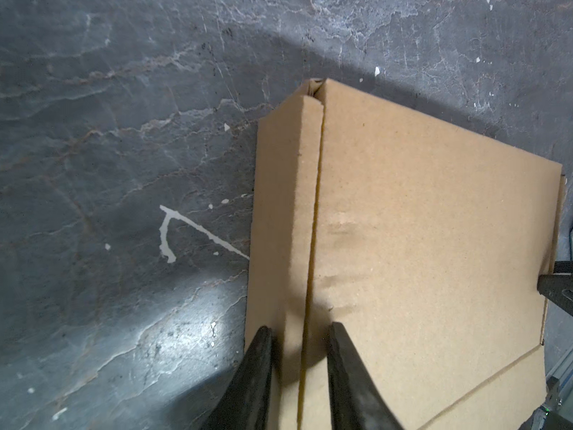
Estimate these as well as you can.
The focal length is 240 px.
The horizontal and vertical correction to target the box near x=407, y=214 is 5.2 cm to the right and 3.3 cm up.
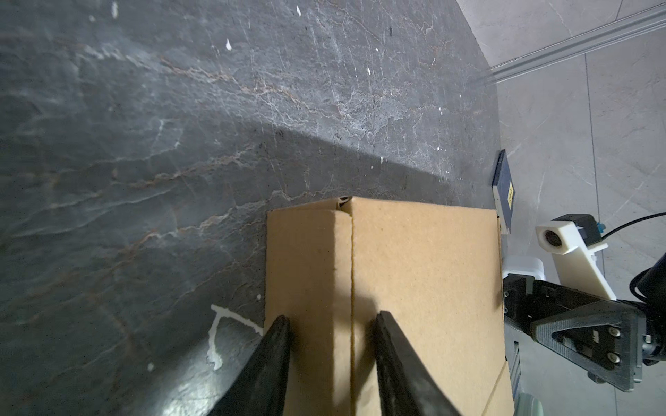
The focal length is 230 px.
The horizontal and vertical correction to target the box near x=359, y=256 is 1.2 cm to the right and 2.7 cm up.
